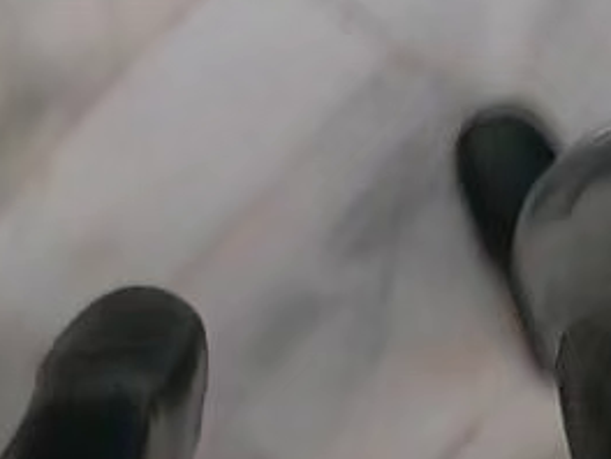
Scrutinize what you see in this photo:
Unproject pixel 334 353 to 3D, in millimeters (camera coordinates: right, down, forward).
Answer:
(19, 81, 606)

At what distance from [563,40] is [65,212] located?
0.329m

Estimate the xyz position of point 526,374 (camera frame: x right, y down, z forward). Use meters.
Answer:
(0.142, 0.093, 0.593)

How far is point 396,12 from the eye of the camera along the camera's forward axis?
567 mm

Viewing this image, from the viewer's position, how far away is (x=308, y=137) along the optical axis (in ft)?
1.922

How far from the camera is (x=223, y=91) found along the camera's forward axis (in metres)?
0.588

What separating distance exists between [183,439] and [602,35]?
0.523m

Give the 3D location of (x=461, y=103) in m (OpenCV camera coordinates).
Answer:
(0.094, -0.076, 0.571)

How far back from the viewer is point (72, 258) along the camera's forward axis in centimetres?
61.7

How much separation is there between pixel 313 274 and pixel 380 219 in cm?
5.6

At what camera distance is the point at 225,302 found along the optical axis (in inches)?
24.00

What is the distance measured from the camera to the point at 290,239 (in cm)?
59.8

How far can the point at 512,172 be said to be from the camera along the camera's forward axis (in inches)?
21.75

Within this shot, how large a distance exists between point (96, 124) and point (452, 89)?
22.5 centimetres

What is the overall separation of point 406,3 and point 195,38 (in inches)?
5.12

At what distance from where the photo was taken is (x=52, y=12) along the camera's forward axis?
591 mm

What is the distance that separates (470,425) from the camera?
601mm

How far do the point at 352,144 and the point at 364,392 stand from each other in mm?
161
